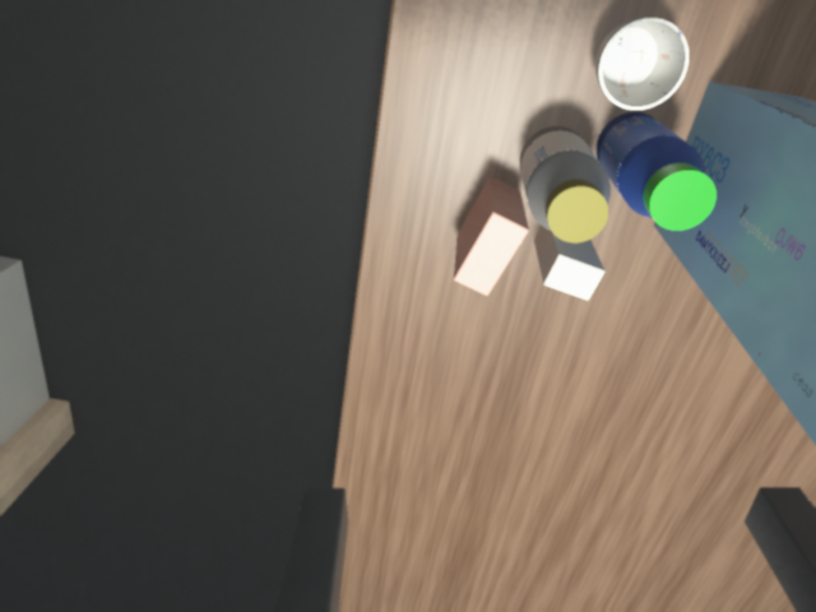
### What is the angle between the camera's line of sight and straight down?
roughly 30 degrees

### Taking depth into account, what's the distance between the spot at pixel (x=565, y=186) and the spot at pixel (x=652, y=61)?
roughly 12.2cm

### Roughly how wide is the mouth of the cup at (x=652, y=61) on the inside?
roughly 4.4cm

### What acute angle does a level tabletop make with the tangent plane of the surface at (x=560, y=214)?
roughly 0 degrees

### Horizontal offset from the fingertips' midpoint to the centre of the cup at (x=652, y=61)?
roughly 9.1cm

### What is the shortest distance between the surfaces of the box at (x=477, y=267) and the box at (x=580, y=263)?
roughly 2.4cm

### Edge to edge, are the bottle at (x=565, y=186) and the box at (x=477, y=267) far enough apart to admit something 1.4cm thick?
no

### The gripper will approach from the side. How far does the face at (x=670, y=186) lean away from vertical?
roughly 89 degrees

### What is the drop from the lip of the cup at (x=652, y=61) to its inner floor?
roughly 3.7cm

